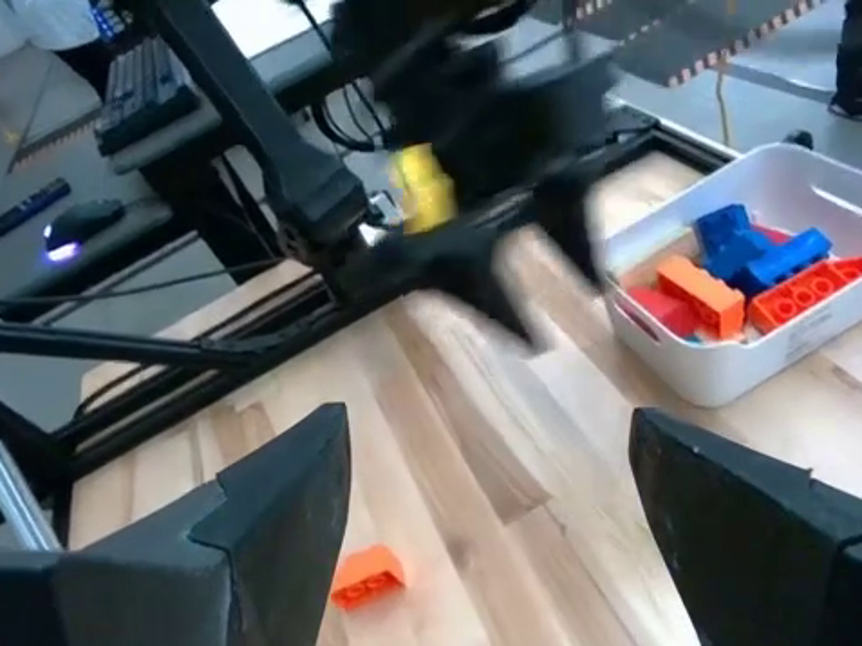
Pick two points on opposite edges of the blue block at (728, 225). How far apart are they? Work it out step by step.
Real size: about 4.1 cm
Edge pixels: (698, 240), (747, 216)
Apparent size = sqrt((747 - 698)^2 + (240 - 216)^2) = 55 px
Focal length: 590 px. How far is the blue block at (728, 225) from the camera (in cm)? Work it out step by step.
Depth = focal length * real size / apparent size = 590 * 4.1 / 55 = 44.0 cm
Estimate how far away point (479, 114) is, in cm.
29.1
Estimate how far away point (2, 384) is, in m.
0.631
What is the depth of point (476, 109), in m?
0.291
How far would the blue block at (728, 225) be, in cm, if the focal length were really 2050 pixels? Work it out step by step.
Depth = focal length * real size / apparent size = 2050 * 4.1 / 55 = 152.8 cm
